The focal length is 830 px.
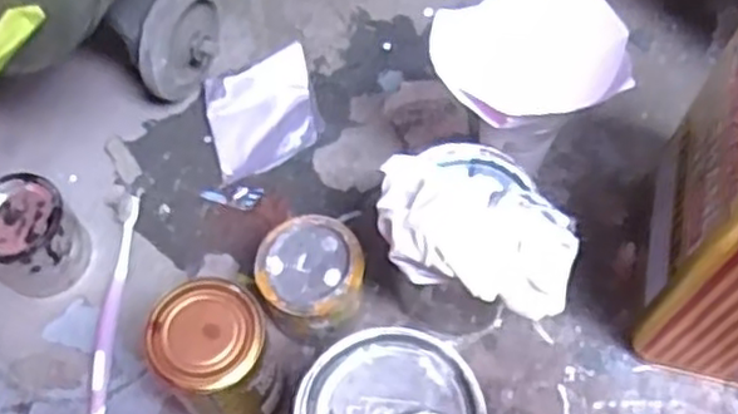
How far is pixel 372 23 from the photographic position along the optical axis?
0.767 m

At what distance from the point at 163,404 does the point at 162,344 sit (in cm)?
13.4

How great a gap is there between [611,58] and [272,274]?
0.893 ft

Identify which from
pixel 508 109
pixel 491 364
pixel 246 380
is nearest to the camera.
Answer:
pixel 246 380

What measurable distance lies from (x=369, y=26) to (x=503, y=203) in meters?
0.312

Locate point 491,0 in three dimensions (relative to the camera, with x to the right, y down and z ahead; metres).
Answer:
(0.086, -0.145, 0.583)

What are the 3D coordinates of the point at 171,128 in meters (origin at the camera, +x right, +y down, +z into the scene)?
(-0.175, -0.069, 0.723)

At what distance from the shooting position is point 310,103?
72.5 cm

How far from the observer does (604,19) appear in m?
0.567

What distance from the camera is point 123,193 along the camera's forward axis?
691 millimetres

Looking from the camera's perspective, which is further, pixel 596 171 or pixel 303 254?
pixel 596 171

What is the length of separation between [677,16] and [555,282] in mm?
358

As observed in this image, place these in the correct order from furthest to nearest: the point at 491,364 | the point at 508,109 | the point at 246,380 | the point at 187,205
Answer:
the point at 187,205, the point at 491,364, the point at 508,109, the point at 246,380

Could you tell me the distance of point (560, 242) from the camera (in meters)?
0.522

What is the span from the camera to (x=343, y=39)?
2.493 ft

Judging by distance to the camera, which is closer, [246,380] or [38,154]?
[246,380]

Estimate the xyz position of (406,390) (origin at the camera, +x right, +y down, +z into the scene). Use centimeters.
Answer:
(2.1, 10.4, 47.0)

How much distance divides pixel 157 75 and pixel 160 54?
0.018m

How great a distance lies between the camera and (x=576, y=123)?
27.78 inches

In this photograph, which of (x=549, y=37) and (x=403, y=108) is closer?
(x=549, y=37)

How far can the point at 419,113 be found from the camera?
0.717 meters

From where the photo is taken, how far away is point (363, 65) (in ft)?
2.448

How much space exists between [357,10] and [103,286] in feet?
1.121
